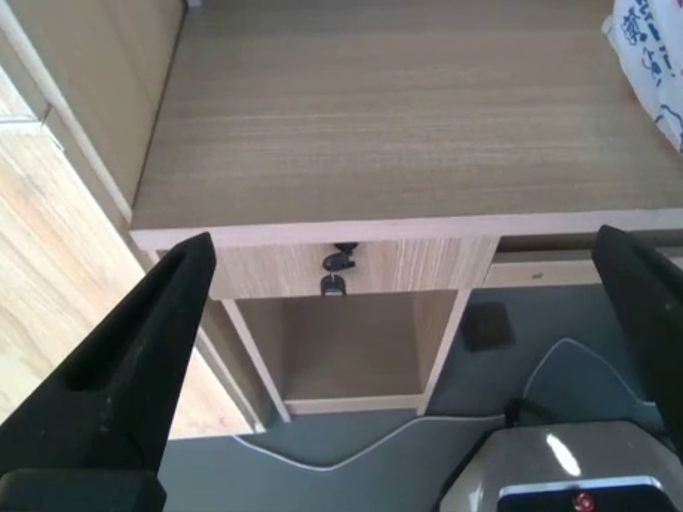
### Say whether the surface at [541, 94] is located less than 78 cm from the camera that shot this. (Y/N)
Y

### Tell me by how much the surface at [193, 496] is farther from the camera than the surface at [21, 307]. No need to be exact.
around 43 cm

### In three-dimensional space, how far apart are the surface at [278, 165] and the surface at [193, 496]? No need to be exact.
around 76 cm

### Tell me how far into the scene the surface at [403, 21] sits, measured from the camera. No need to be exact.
around 56 cm

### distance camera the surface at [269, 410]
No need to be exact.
around 97 cm

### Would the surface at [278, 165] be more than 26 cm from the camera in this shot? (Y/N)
Y

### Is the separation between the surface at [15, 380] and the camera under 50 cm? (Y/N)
N

